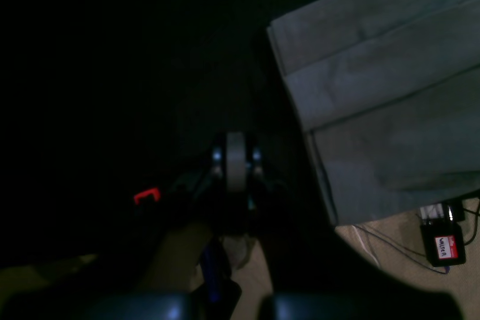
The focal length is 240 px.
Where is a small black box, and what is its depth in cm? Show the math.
Location: (442, 241)
Edge pixels: (440, 221), (446, 266)
Apparent span = √((446 - 440)² + (266 - 221)²) = 45 px
True span ≈ 13.4 cm
Depth = focal length × true span / apparent span = 240 × 13.4 / 45 = 71.5 cm
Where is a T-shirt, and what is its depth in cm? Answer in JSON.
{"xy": [394, 100], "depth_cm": 17.6}
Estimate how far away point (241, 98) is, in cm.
21.8
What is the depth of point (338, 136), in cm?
18.3
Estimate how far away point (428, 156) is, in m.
0.163
